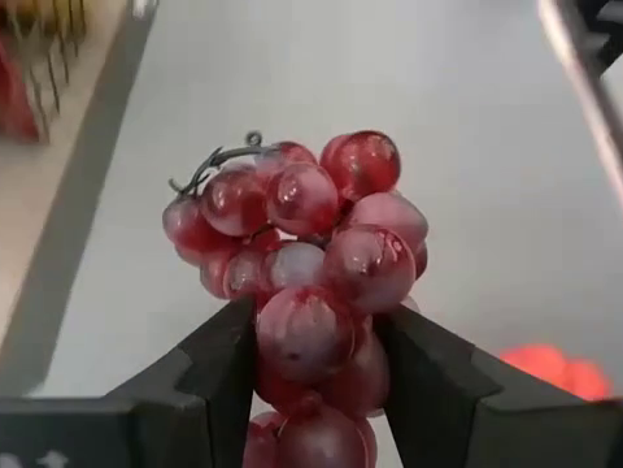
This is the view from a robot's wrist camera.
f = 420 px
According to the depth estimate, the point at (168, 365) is 65 millimetres from the camera.
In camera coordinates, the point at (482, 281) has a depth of 264 millimetres.
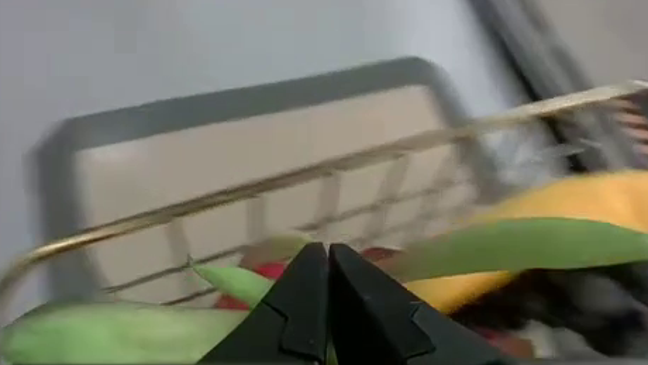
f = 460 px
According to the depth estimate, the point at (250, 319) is 69 millimetres from the camera.
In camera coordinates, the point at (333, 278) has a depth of 92 millimetres.
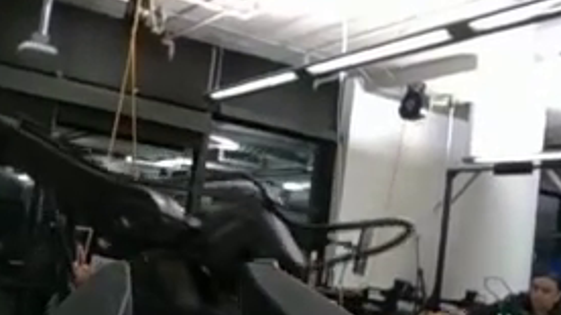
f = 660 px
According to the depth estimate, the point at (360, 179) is 5344 millimetres from the camera.
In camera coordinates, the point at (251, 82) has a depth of 5252 millimetres.
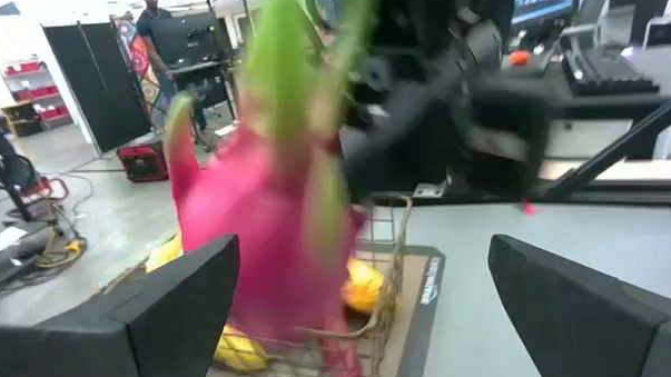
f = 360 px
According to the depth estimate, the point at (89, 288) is 2115 millimetres from the camera.
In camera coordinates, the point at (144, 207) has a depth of 3082 millimetres.
